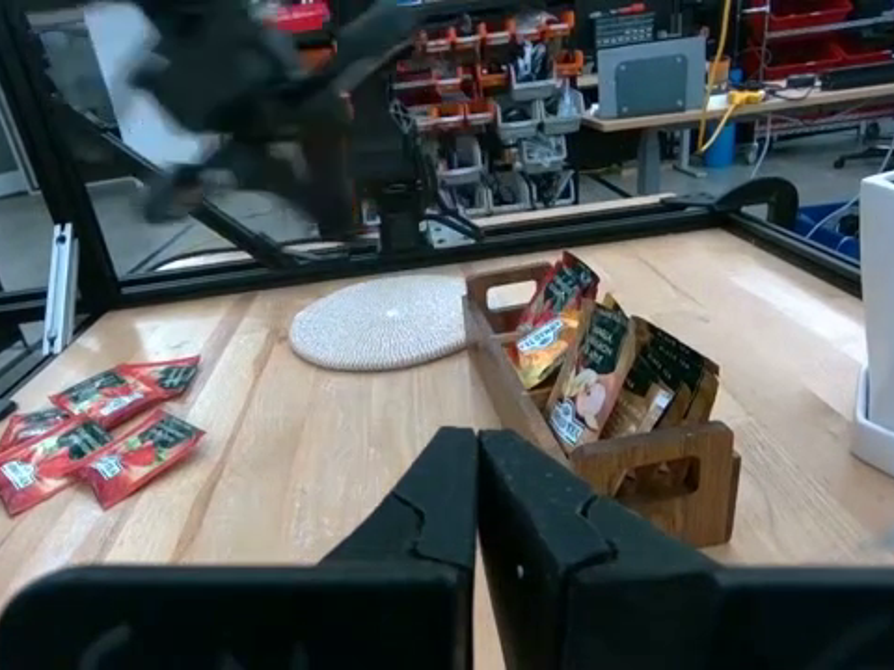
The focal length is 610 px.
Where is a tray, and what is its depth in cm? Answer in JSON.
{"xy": [628, 466], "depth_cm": 26.3}
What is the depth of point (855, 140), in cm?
367.2
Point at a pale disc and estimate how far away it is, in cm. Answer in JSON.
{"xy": [384, 324], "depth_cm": 55.5}
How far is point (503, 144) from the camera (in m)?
2.128
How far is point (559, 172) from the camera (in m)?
2.137
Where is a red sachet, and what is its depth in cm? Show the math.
Position in the image: (136, 458)
Endpoints: (93, 488), (186, 422)
Apparent size = sqrt((186 - 93)^2 + (488 - 422)^2) = 114 px
Physical size: about 7.0 cm
Depth = focal length * physical size / apparent size = 610 * 7.0 / 114 = 37.5 cm
